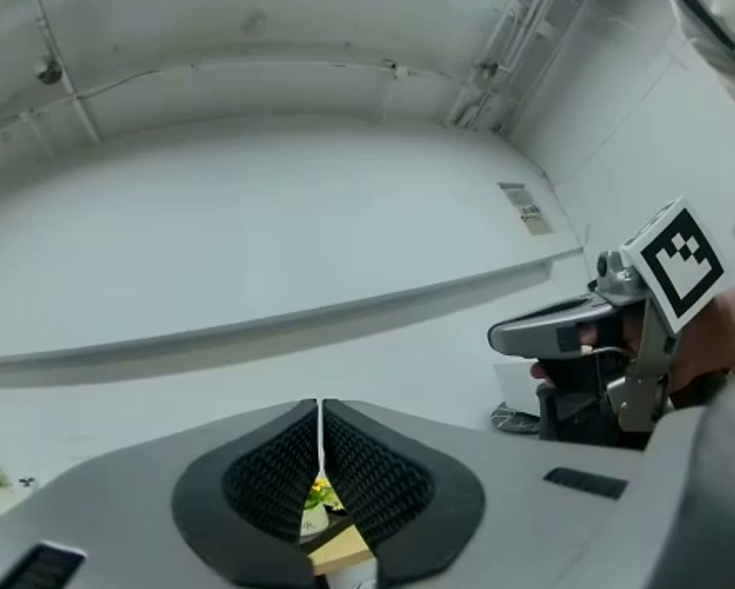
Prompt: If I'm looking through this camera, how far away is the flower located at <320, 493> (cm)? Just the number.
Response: 62.5

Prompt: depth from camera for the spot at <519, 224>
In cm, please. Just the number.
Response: 189.1

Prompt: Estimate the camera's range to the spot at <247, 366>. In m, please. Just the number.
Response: 1.083

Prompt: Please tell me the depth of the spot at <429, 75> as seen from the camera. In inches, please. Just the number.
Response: 65.7

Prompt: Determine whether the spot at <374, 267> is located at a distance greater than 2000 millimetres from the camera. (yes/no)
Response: No

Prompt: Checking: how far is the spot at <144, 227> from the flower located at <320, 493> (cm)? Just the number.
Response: 147.0

